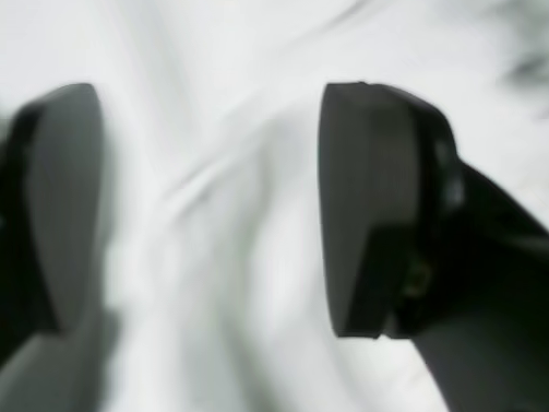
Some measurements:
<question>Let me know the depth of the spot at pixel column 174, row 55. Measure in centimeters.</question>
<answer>~21.9 cm</answer>
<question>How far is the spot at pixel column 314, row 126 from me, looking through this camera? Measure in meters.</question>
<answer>~0.247 m</answer>
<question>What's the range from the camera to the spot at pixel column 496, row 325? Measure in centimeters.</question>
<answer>~7.6 cm</answer>
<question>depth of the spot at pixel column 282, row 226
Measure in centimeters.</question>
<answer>~23.4 cm</answer>
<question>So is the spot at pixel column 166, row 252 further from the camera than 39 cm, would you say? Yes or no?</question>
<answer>no</answer>
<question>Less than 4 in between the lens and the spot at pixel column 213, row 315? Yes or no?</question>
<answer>no</answer>
